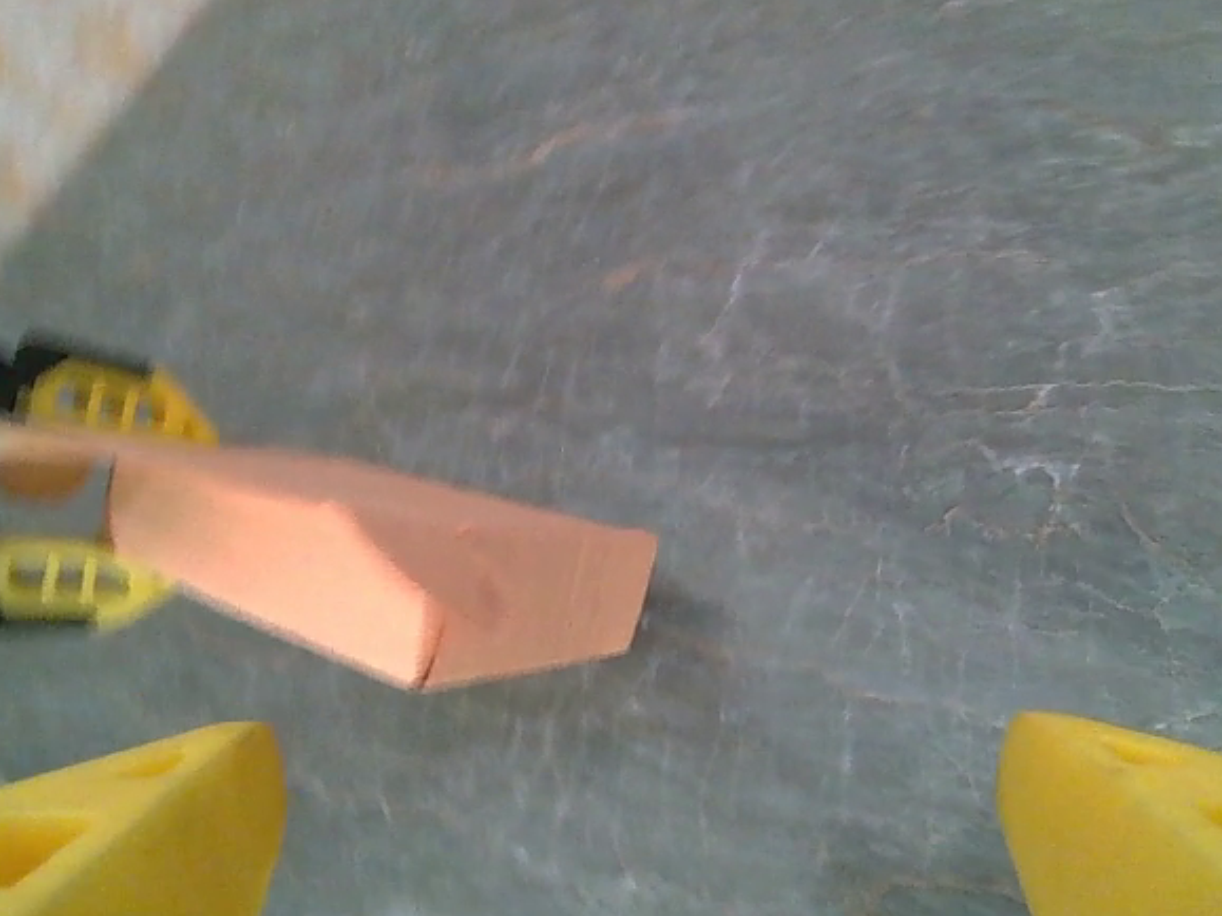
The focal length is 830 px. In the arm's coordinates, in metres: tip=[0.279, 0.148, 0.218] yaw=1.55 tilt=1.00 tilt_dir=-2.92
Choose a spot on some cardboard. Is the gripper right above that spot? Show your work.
Cardboard: at (425, 583)
Where the gripper would land: (863, 844)
Gap right in the image ≈ -0.077 m
Gap up in the image ≈ 0.051 m
Image right, in the arm's axes = (cos(yaw), sin(yaw)) = (cos(1.55), sin(1.55)) = (0.021, 1.000)
Image up, in the arm's axes = (-sin(yaw), cos(yaw)) = (-1.000, 0.021)
Move = gap right × image right + gap up × image up = -0.077 × (0.021, 1.000) + 0.051 × (-1.000, 0.021) = (-0.053, -0.076) m
Goal = tip + move = (0.279, 0.148) + (-0.053, -0.076) = (0.226, 0.072) m
Length of the move = √((-0.053)² + (-0.076)²) = 0.093 m
Lined up (within 0.02 m)? 0.093 ≥ 0.02, so no
